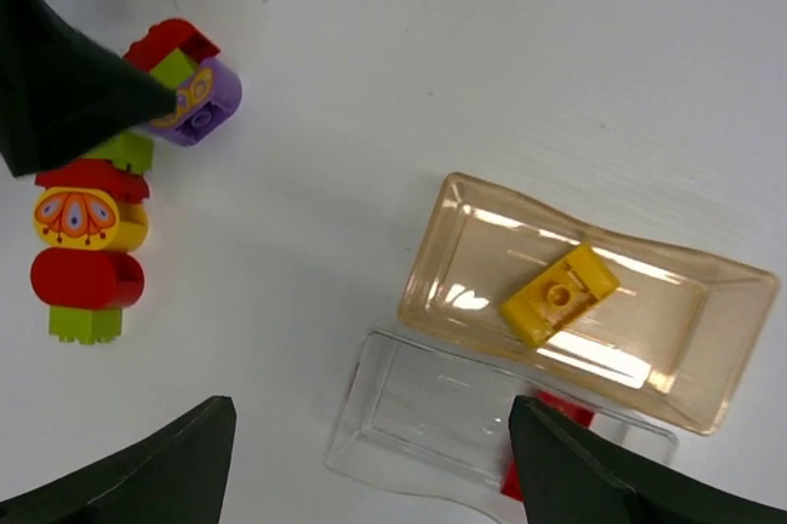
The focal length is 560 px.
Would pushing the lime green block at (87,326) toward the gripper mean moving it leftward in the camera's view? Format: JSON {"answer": "no"}
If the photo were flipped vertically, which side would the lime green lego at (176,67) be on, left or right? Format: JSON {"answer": "left"}
